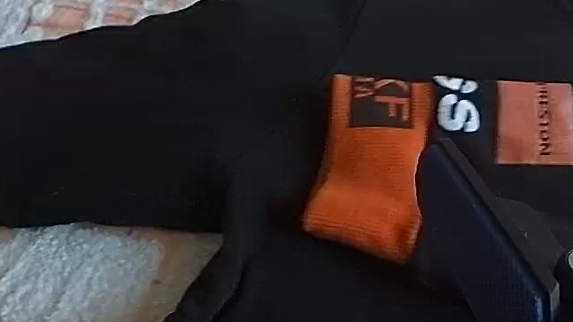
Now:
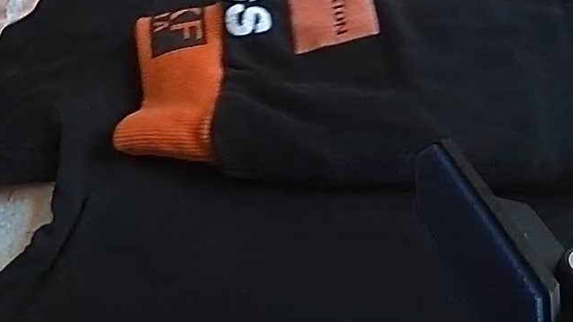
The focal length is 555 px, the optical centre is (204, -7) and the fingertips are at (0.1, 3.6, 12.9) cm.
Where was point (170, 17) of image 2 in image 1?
[375, 85]
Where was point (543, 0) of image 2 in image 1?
out of view
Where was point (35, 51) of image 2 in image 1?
[191, 68]
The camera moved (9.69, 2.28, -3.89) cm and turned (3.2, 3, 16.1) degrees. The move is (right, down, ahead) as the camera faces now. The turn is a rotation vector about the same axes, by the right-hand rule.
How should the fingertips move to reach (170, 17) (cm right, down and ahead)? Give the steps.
Match in image 1: (375, 85)
Lens distortion: small
Without the rotation = (375, 85) rotated by (-3.2, -3, -16.1) degrees = (368, 68)
Shift in x = 368 - 170 = 198 px
Pixels from centre = 368 - 204 = 164 px
Depth = (focal length * move right - pixels from centre * move ahead) / shift = (555 * 9.69 - 164 * (-3.89)) / 198 = (5377.95 - (-637.96)) / 198 = 6015.91 / 198 = 30.4 cm
Right of the camera = (x - centre x) * depth / focal length = (170 - 204) * 30.4 / 555 = -1.9 cm
Down from the camera = (y - centre y) * depth / focal length = (17 - (-7)) * 30.4 / 555 = 1.3 cm
From the fingertips = (right, down, depth) - fingertips = (-1.9, 1.3, 30.4) - (0.1, 3.6, 12.9) = (-2.0, -2.3, 17.5) cm
Between the fingers? no
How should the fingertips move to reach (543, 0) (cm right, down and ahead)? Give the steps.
Match in image 1: out of view, so can't triangulate
Estimated depth: about 22.2 cm
Right of the camera: about 15.7 cm
Down from the camera: about 0.3 cm
From the fingertips = (right, down, depth) - fingertips = (15.7, 0.3, 22.2) - (0.1, 3.6, 12.9) = (15.6, -3.3, 9.3) cm
Between the fingers? no
